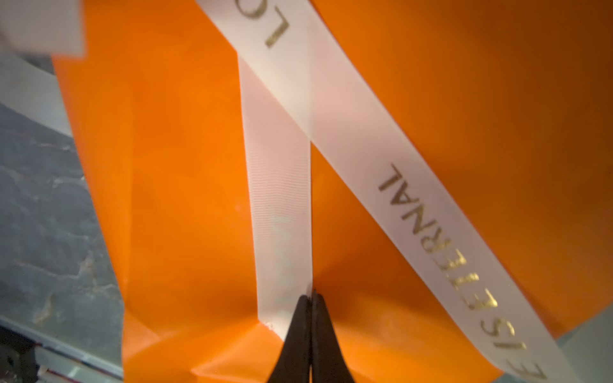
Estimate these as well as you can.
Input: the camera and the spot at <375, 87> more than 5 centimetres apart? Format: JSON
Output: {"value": true}
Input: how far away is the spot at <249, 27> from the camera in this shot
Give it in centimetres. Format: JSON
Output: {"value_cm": 6.1}
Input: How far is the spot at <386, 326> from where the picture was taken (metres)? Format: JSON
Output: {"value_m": 0.099}
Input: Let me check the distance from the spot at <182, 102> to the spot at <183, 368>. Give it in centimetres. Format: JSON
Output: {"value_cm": 13.9}
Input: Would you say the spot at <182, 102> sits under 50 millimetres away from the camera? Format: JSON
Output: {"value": false}
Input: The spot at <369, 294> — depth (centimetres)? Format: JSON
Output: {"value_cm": 9.5}
